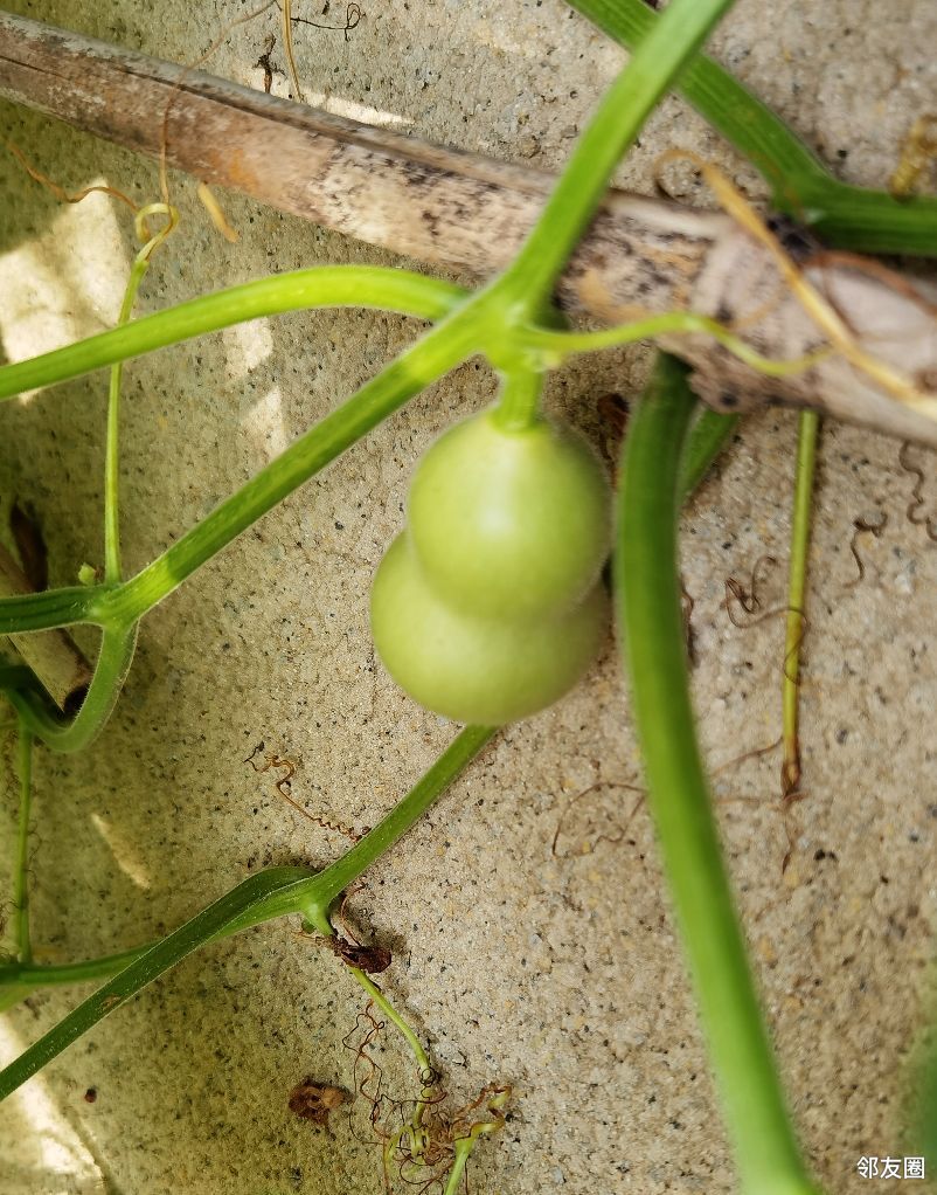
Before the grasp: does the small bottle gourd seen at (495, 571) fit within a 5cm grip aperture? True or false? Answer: True
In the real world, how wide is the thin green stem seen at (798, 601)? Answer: ~0.3cm
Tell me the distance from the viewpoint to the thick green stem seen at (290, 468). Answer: ~29.6cm
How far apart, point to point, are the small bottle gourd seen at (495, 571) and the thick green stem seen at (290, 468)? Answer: ~5.0cm
